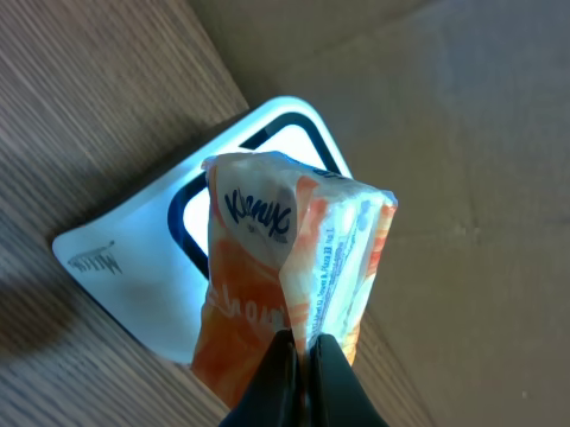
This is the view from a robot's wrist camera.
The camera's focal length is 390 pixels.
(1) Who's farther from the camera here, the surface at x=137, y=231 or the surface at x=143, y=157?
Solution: surface at x=143, y=157
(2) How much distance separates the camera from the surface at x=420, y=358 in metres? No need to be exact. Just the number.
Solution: 0.38
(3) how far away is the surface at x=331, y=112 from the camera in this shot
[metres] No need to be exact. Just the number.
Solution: 0.26
